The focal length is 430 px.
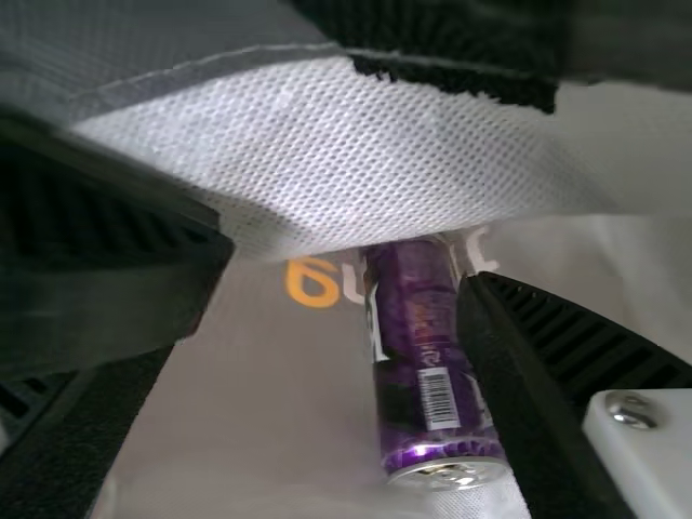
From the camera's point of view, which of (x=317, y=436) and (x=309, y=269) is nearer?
(x=317, y=436)

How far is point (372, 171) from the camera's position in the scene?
7.0 cm

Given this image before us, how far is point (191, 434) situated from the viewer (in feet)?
0.670

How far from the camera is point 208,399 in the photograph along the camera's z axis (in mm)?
221

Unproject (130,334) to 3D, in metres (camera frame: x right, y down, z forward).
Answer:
(-0.031, 0.011, 0.061)

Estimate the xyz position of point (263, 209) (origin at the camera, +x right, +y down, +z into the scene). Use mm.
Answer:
(-14, -9, 74)

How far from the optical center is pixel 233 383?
0.235 m

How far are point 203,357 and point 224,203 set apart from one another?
0.606 feet

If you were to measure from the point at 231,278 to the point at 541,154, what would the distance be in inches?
9.22

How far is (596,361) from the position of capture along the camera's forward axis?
76 mm

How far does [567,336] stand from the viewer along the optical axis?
8.3 cm

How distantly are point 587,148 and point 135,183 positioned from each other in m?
0.073

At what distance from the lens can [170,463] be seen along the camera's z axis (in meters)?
0.190

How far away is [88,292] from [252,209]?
0.097ft

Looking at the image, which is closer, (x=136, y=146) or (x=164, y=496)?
(x=136, y=146)

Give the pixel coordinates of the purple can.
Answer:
(416,357)

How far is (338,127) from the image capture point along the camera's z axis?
65 millimetres

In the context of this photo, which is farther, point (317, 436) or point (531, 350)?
point (317, 436)
